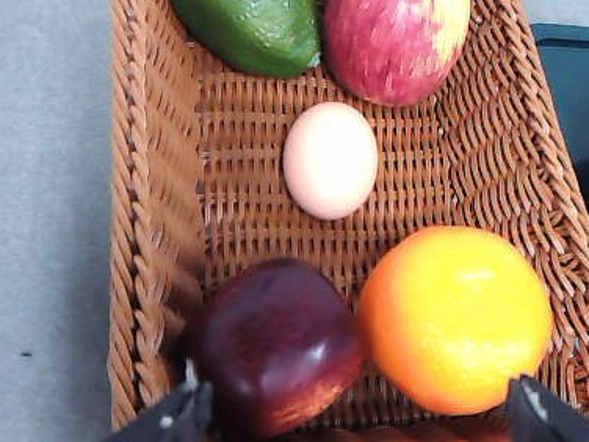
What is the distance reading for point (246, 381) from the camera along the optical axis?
0.799 feet

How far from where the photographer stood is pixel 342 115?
1.054 ft

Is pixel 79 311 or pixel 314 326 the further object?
pixel 79 311

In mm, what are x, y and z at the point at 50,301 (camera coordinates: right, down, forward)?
(-102, 34, 313)

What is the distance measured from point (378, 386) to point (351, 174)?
93mm

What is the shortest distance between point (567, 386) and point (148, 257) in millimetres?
174

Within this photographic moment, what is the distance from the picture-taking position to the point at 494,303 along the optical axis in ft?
0.864

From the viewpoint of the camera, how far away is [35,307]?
0.310 meters

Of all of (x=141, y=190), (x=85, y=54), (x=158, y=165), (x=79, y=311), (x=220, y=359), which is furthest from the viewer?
(x=85, y=54)

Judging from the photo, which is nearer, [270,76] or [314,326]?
[314,326]

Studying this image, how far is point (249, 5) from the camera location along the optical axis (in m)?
0.329

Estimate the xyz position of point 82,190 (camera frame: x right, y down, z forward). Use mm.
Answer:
(-97, -14, 339)

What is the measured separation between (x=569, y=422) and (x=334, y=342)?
0.152 meters

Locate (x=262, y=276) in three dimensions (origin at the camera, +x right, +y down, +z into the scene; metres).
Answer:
(-0.012, 0.020, 0.260)

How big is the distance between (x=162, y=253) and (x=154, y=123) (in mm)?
57

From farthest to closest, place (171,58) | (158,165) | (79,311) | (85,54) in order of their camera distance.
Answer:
(85,54), (171,58), (79,311), (158,165)

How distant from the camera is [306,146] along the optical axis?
31.5cm

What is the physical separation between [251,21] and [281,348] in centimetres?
16.1

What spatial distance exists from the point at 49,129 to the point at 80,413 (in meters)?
0.136

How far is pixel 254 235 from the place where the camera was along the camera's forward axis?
32.9 cm

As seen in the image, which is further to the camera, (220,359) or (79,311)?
(79,311)

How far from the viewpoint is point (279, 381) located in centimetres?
24.4

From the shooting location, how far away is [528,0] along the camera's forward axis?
451 mm
